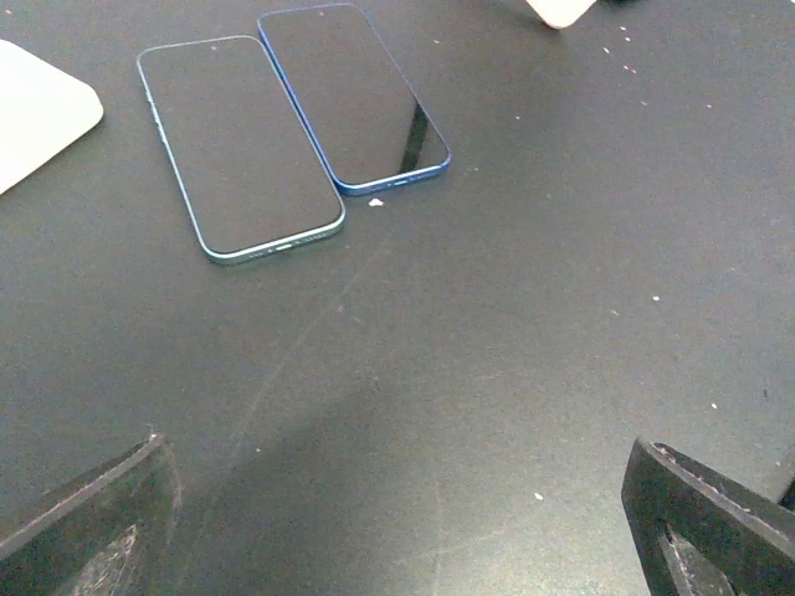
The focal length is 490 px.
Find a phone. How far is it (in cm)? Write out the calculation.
Position in the image: (261, 195)
Opposite edges: (172, 166), (300, 120)
Size in pixels = sqrt((300 - 172)^2 + (166 - 120)^2) = 136 px
True size: about 7.3 cm
Distance = focal length * true size / size in pixels = 490 * 7.3 / 136 = 26.3 cm
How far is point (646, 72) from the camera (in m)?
0.362
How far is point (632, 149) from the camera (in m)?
0.317
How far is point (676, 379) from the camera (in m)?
0.240
